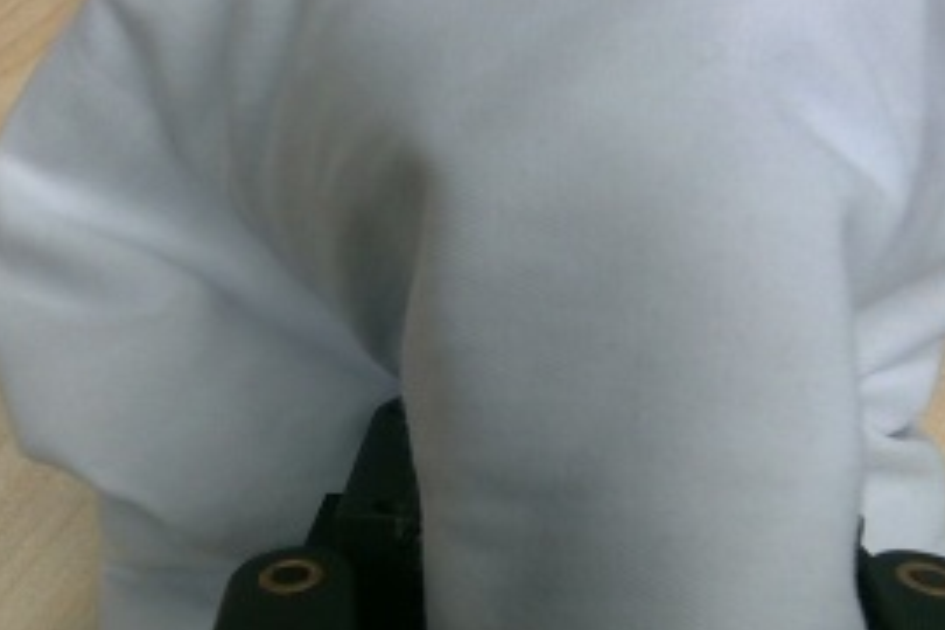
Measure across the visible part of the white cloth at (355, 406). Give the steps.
Real size: about 13.1 cm
Endpoints: (12, 406), (922, 406)
Apparent size = 922 - 12 = 910 px
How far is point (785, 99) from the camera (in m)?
0.06
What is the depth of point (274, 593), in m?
0.07
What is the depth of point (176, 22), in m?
0.09
